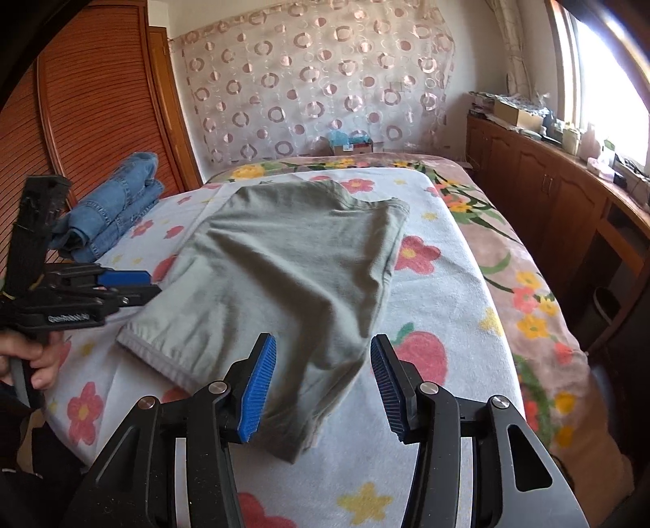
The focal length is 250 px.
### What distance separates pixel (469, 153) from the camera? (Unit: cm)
Approx. 165.7cm.

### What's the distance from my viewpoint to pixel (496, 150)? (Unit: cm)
Approx. 125.7cm.

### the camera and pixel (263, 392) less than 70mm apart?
Nope.

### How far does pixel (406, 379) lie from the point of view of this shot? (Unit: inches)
Approx. 3.3in.

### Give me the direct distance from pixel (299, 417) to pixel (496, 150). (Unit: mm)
Approx. 1913mm.

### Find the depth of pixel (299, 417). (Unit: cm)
Approx. 11.9cm.

